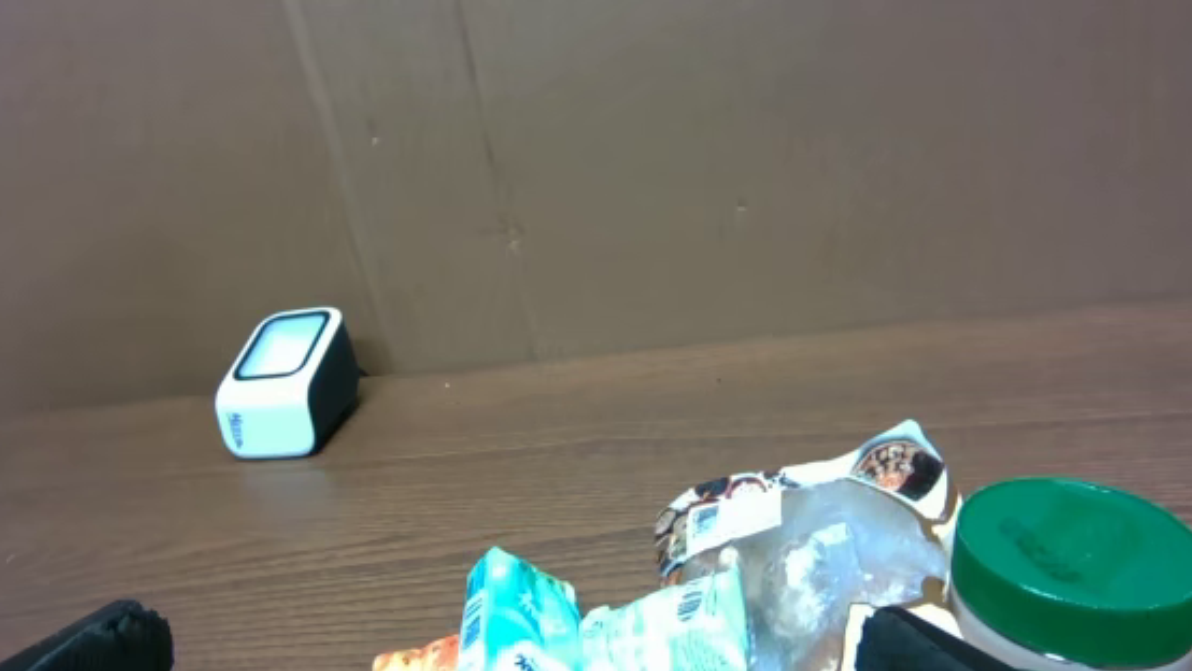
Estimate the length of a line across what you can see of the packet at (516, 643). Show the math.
True span ≈ 5.4 cm
Endpoints: (460, 637), (580, 650)
Apparent span = √((580 − 460)² + (650 − 637)²) = 121 px
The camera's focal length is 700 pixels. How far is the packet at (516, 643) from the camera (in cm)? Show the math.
Distance from the camera = focal length × true span / apparent span = 700 × 5.4 / 121 = 31.2 cm
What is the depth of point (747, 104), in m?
0.53
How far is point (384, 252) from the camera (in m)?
0.65
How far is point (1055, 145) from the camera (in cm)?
49.7
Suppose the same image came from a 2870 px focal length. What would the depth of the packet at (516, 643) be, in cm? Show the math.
Distance from the camera = focal length × true span / apparent span = 2870 × 5.4 / 121 = 128.1 cm
